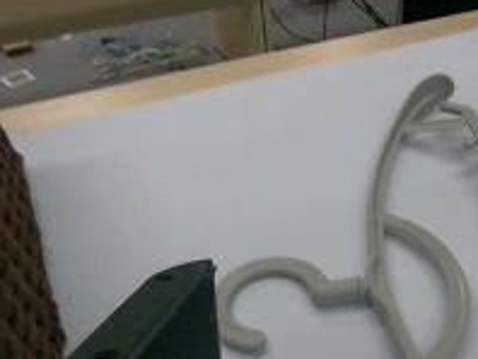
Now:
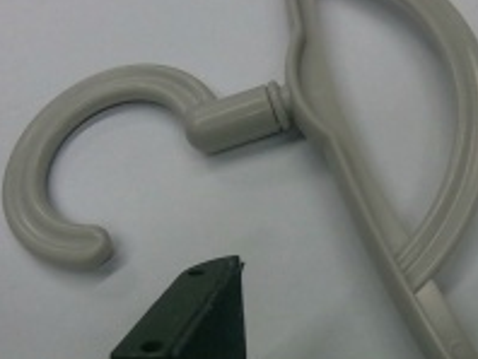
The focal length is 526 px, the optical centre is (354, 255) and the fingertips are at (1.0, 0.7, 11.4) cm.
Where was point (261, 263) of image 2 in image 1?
out of view
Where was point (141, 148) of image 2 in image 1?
[283, 299]
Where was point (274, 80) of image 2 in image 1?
[359, 275]
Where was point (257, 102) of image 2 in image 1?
[349, 284]
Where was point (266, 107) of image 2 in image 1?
[354, 287]
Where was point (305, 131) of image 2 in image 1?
[372, 302]
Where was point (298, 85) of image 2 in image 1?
[372, 279]
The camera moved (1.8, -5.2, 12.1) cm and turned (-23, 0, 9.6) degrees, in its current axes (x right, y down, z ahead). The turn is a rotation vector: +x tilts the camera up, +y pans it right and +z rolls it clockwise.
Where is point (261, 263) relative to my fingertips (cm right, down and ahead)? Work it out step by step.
In image 1: out of view, so can't triangulate
Depth ~ 13.3 cm
Right of the camera = (x - centre x) * depth / focal length = (261 - 354) * 13.3 / 526 = -2.4 cm
Down from the camera = (y - centre y) * depth / focal length = (263 - 255) * 13.3 / 526 = 0.2 cm
From the fingertips = (right, down, depth) - fingertips = (-2.4, 0.2, 13.3) - (1.0, 0.7, 11.4) = (-3.4, -0.5, 1.9) cm
Between the fingers? no
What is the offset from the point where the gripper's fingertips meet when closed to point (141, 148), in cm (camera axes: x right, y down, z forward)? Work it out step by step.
In image 1: (283, 299)
Lens distortion: small
Without the rotation = (283, 299) rotated by (23, 0, -9.6) degrees = (270, 95)
Parallax in x = 270 - 141 = 129 px
Pixels from centre = 270 - 354 = -84 px
Depth = (focal length * move right - pixels from centre * move ahead) / parallax = (526 * 1.8 - (-84) * 12.1) / 129 = (946.8 - (-1016.4)) / 129 = 1963.2 / 129 = 15.2 cm
Right of the camera = (x - centre x) * depth / focal length = (141 - 354) * 15.2 / 526 = -6.2 cm
Down from the camera = (y - centre y) * depth / focal length = (148 - 255) * 15.2 / 526 = -3.1 cm
From the fingertips = (right, down, depth) - fingertips = (-6.2, -3.1, 15.2) - (1.0, 0.7, 11.4) = (-7.2, -3.8, 3.8) cm
Between the fingers? no
